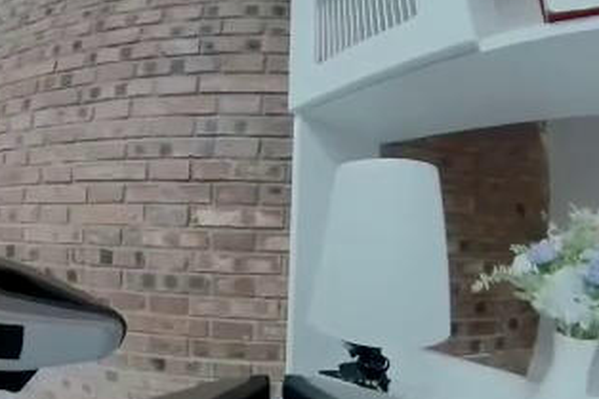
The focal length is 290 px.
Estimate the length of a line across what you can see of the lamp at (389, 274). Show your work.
Physical size ≈ 12.7 cm
Edges: (317, 274), (447, 274)
Size in pixels = 447 − 317 = 130 px
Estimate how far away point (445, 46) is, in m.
0.246
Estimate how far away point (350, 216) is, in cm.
27.1
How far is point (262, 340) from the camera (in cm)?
72.8
